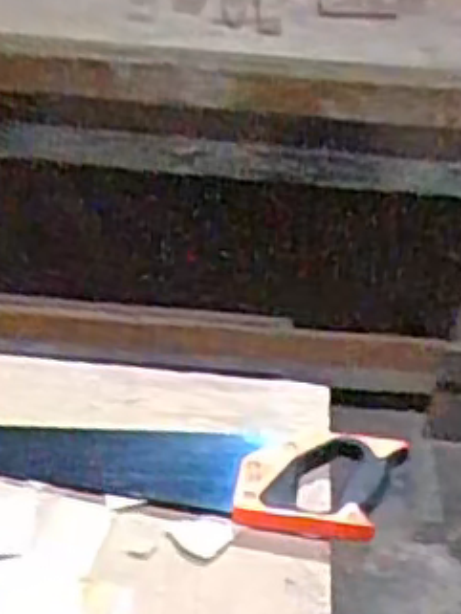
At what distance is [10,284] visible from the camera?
6.431ft

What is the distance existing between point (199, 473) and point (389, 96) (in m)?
0.818

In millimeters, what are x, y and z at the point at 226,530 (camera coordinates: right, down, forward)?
(-2, 189, 904)

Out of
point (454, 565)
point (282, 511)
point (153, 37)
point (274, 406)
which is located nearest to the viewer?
point (282, 511)

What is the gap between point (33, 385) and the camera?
102.4 centimetres

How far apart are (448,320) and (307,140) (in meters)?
0.496

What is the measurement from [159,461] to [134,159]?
0.827 metres

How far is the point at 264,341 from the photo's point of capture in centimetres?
201.8

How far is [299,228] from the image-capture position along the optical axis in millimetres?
1762

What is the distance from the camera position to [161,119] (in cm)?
163.0

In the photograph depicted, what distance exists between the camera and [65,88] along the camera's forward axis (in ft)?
5.279

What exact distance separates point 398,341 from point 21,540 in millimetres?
1213

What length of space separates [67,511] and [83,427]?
0.111 m

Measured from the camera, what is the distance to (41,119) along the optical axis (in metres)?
1.661

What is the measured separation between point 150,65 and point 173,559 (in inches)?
35.14

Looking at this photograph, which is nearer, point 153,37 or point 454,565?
point 153,37

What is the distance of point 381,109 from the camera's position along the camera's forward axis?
160.3 cm

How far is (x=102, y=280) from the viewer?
77.27 inches

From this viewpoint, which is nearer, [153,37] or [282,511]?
[282,511]

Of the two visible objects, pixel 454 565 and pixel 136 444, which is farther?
pixel 454 565

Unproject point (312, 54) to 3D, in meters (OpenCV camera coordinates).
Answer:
(0.112, -0.350, 1.608)

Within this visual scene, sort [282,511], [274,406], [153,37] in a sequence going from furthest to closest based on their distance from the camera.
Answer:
[153,37], [274,406], [282,511]

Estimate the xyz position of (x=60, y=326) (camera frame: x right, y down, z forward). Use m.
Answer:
(-0.304, 0.034, 1.931)
